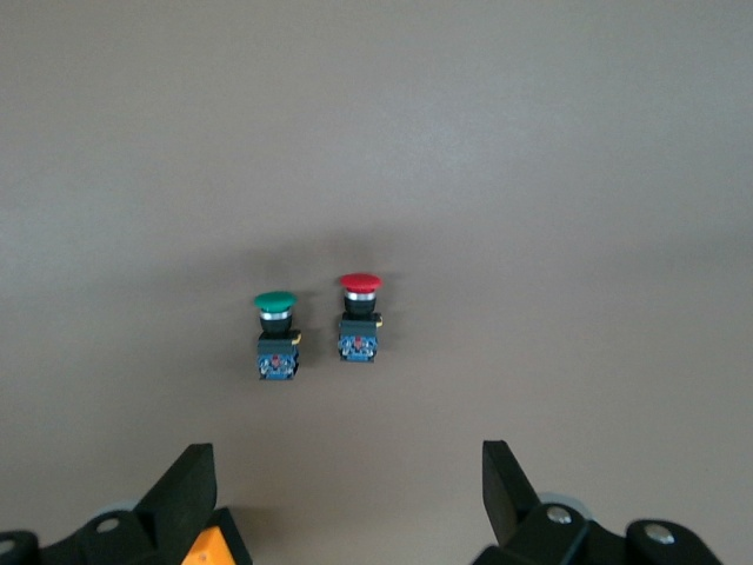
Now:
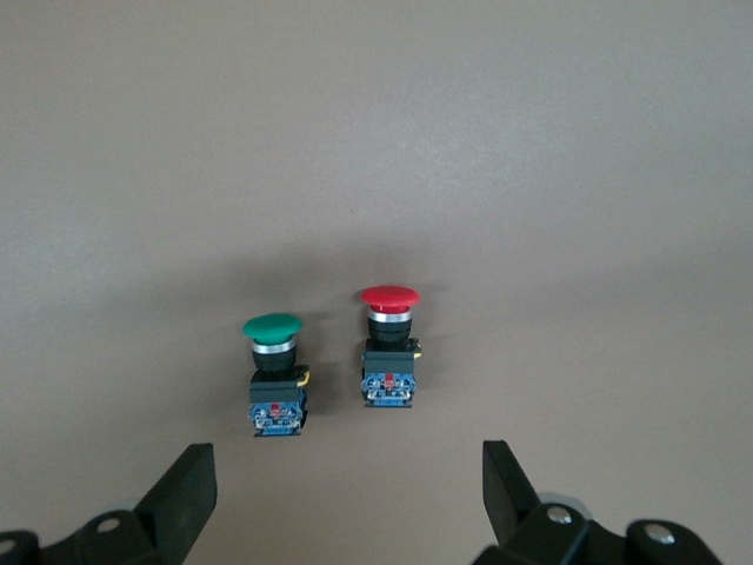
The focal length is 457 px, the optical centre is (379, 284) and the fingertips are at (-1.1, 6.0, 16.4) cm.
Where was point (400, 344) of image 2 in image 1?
[367, 316]
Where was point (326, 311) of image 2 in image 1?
[315, 290]
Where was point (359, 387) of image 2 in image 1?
[336, 346]
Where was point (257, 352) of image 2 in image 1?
[263, 318]
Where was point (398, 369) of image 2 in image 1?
[364, 333]
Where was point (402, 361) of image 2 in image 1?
[368, 328]
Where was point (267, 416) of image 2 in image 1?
[269, 364]
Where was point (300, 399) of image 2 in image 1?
[293, 354]
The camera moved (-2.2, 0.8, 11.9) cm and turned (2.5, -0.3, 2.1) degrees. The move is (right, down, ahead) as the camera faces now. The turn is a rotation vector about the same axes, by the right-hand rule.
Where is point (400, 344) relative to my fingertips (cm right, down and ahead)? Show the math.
Same point in image 1: (367, 316)
Lens distortion: small
Corrected for the turn = (367, 316) rotated by (-2.5, 0.3, -2.1) degrees = (371, 336)
Disparity in x = 371 - 400 = -29 px
Pixels from centre = 371 - 379 = -8 px
Depth = (focal length · move right - pixels from centre · move ahead) / disparity = (457 · (-2.2) - (-8) · 11.9) / (-29) = (-1005.4 - (-95.2)) / (-29) = -910.2 / (-29) = 31.4 cm
Right of the camera = (x - centre x) · depth / focal length = (400 - 379) · 31.4 / 457 = 1.4 cm
Down from the camera = (y - centre y) · depth / focal length = (344 - 284) · 31.4 / 457 = 4.1 cm
Offset = (right, down, depth) - fingertips = (1.4, 4.1, 31.4) - (-1.1, 6.0, 16.4) = (2.5, -1.9, 15.0) cm
Between the fingers? no
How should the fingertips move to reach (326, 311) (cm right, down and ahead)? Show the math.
Same point in image 1: (315, 290)
Lens distortion: small
Corrected for the turn = (315, 290) rotated by (-2.5, 0.3, -2.1) degrees = (318, 312)
Disparity in x = 318 - 326 = -8 px, too small to triangulate
Estimated depth ≈ 32.3 cm
Right of the camera = (x - centre x) · depth / focal length = (326 - 379) · 32.3 / 457 = -3.7 cm
Down from the camera = (y - centre y) · depth / focal length = (311 - 284) · 32.3 / 457 = 1.9 cm
Offset = (right, down, depth) - fingertips = (-3.7, 1.9, 32.3) - (-1.1, 6.0, 16.4) = (-2.6, -4.1, 15.9) cm
Between the fingers? no
